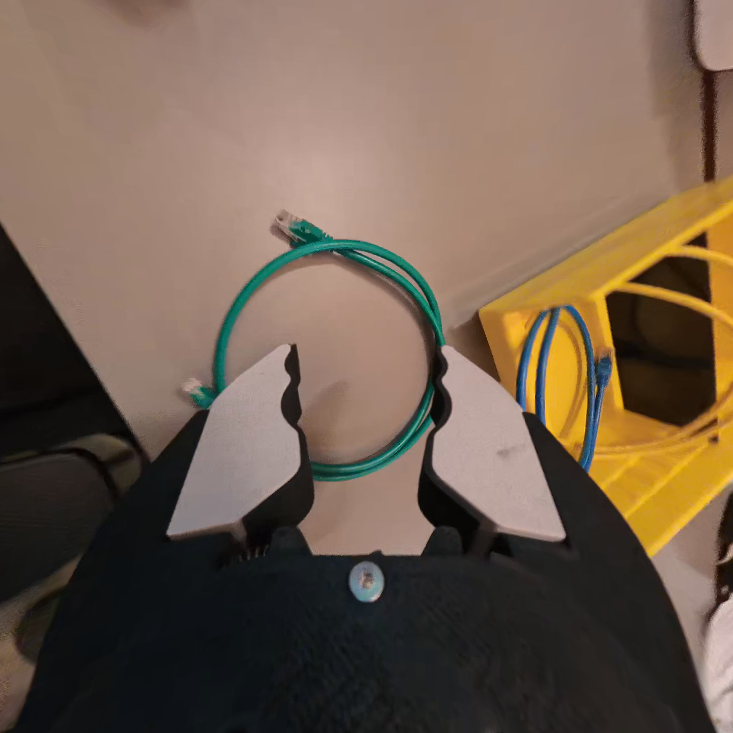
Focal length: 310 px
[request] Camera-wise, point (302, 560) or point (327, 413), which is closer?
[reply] The closer one is point (302, 560).
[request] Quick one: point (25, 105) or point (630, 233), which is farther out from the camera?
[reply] Point (630, 233) is further.
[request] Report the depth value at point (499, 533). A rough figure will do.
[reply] Close to 0.06 m.
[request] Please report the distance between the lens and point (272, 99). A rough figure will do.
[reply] It's 0.19 m away.
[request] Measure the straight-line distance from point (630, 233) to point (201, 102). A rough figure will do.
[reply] Looks like 0.32 m.
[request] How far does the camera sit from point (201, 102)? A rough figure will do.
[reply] 0.17 m.
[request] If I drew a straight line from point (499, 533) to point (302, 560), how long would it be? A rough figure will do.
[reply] Looks like 0.04 m.
